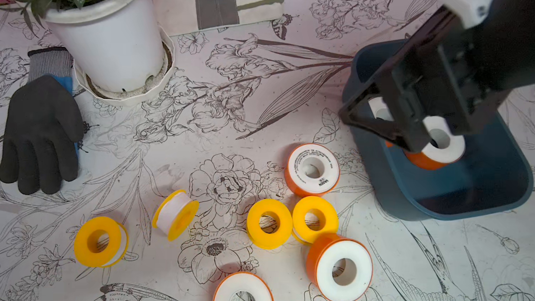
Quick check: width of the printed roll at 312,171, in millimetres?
74
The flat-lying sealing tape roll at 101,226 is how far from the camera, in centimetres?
30.5
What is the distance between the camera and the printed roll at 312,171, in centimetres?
34.7
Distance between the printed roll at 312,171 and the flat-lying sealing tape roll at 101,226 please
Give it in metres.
0.293
